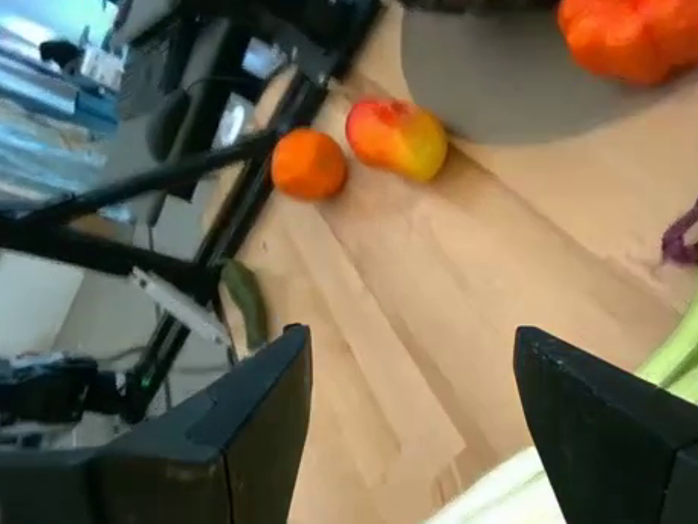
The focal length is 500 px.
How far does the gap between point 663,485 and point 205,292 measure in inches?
25.83

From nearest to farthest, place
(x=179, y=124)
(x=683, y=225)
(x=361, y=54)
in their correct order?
(x=683, y=225), (x=361, y=54), (x=179, y=124)

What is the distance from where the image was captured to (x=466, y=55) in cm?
40.6

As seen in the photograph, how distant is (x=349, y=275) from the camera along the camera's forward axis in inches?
17.84

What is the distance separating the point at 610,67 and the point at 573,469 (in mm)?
251

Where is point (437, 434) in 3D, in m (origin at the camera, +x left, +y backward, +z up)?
(-0.060, -0.329, -0.116)

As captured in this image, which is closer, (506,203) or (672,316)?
(672,316)

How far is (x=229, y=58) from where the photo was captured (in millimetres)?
788

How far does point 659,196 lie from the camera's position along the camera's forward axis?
0.838 feet

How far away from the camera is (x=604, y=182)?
28.3 centimetres

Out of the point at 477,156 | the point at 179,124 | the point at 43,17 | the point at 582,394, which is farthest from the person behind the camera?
the point at 43,17

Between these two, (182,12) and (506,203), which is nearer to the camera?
(506,203)

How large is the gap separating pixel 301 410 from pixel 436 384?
0.867 feet

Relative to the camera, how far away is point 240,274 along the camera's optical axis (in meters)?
0.587

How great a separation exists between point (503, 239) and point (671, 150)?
0.110m

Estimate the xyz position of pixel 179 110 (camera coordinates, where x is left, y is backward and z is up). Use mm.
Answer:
(266, -790, 238)

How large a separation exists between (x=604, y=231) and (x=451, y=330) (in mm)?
120

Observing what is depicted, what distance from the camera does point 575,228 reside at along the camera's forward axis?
28.9 cm

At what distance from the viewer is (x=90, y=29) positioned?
4575 millimetres

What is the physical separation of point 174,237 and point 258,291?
0.252 m

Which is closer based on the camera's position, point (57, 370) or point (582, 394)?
point (582, 394)

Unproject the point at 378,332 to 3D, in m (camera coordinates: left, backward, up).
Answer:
(-0.024, -0.403, -0.057)

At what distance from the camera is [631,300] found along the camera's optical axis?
0.253 meters
